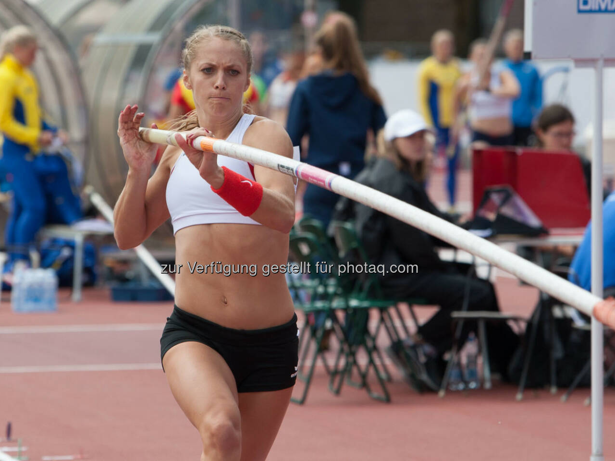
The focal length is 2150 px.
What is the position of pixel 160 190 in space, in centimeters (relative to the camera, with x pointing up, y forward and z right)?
(14, 766, -53)

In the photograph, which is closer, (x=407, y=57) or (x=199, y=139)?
(x=199, y=139)

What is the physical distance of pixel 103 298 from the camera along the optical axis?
887 inches

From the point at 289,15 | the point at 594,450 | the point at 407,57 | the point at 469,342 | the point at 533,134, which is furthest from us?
the point at 407,57

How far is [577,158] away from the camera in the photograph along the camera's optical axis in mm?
16089

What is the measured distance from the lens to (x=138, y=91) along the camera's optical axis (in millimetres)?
26005

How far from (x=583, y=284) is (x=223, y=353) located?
654 centimetres

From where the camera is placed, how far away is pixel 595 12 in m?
9.07

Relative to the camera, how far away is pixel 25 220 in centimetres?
2239

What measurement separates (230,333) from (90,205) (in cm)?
1776

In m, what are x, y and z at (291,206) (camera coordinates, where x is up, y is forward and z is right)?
(0.08, 7.09, -0.05)

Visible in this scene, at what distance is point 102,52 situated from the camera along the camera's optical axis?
93.4 ft

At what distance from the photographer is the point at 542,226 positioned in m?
14.6

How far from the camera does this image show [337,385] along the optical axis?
14712 millimetres

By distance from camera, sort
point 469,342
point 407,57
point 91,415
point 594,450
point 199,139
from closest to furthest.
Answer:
point 199,139 < point 594,450 < point 91,415 < point 469,342 < point 407,57

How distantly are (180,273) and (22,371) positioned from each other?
8.11 metres

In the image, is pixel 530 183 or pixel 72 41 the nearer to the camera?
pixel 530 183

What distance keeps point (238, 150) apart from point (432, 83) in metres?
26.9

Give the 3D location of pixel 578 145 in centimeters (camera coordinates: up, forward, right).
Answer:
(203, 5141, 648)

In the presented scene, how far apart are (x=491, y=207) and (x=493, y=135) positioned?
12779mm

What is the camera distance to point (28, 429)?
1212cm

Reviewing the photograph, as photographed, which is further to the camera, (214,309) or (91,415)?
(91,415)

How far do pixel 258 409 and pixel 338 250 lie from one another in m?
8.63
